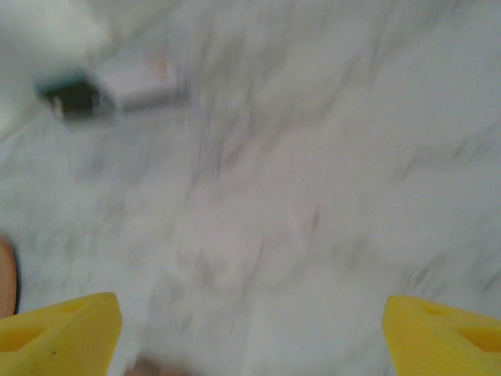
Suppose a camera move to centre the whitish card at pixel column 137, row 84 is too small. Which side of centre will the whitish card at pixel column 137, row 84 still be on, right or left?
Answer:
left
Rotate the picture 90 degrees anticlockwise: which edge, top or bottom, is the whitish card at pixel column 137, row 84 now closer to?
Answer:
bottom
